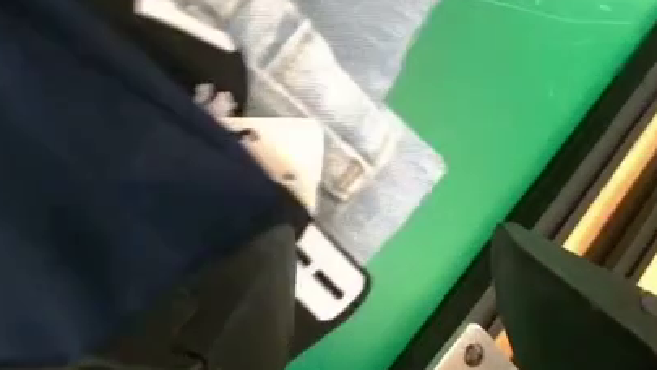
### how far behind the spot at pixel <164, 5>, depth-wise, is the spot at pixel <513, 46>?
0.102 m

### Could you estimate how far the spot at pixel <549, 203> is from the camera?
0.227 m

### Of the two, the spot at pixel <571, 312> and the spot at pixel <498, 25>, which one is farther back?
the spot at pixel <498, 25>

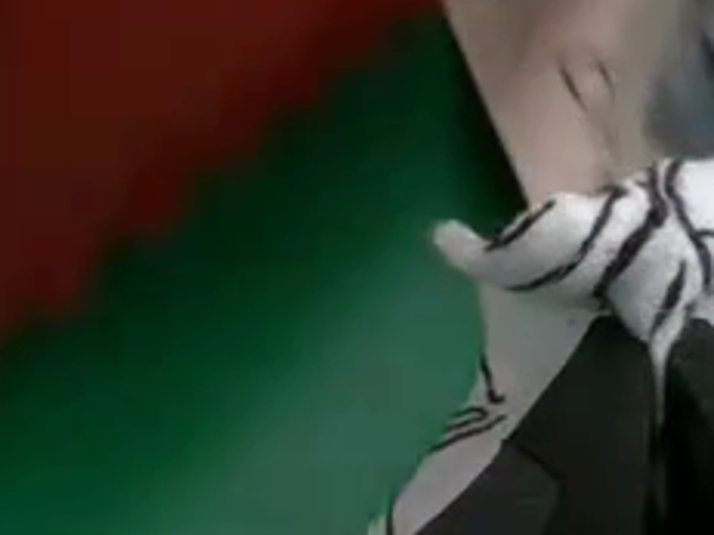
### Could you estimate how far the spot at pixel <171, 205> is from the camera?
0.279 m

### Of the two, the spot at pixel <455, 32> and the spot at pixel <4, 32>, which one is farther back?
the spot at pixel <455, 32>

